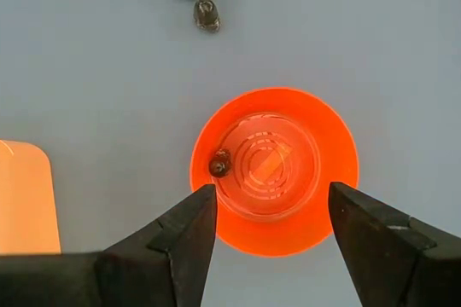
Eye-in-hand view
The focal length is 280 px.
Could you tell me how far to the left or right the lone dark grey trinket is from the fingers? [centimetres]
4 cm to the left
What's the approach distance from the fingertips to the red-orange bowl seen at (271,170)? [centimetres]
About 12 cm
What is the distance between the camera and the lone dark grey trinket? [centimetres]
About 21 cm
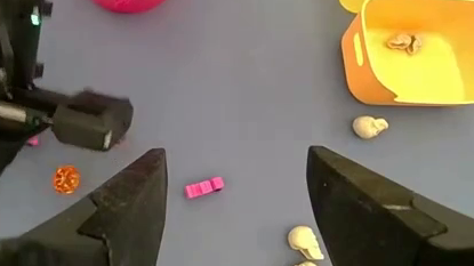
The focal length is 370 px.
Could you tell me how far to the left or right the round orange pumpkin bead is from the fingers? [centimetres]
12 cm to the left
What's the approach distance from the fingertips to the round orange pumpkin bead? [centimetres]
About 17 cm
What is the distance between the camera and the smaller orange handled tray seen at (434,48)? [centimetres]
About 41 cm
